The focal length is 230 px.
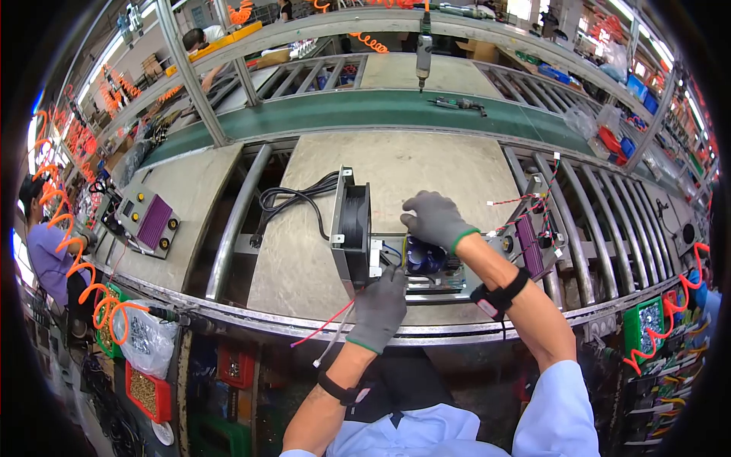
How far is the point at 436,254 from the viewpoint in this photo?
0.418 meters

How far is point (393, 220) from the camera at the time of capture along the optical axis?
56.6 cm

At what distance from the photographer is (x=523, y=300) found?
26.2cm

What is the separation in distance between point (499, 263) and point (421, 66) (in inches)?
22.52

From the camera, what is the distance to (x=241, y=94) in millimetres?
1044

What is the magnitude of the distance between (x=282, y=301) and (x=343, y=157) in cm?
43.8

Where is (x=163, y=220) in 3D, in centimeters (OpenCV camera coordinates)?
(-64.0, -3.8, 50.2)

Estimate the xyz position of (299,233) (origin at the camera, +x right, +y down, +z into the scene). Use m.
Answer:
(-0.179, 0.001, 0.561)

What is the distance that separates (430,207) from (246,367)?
83.0 cm

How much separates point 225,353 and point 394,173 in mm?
891

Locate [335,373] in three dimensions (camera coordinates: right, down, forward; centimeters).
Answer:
(-5.7, 22.0, 31.7)

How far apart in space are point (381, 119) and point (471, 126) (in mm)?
339

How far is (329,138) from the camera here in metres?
0.727

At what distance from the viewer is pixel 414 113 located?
2.625ft

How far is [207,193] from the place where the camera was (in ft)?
2.172

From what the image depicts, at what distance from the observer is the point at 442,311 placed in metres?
0.440

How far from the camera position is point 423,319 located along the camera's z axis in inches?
17.06

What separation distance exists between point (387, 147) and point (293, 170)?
0.292 metres
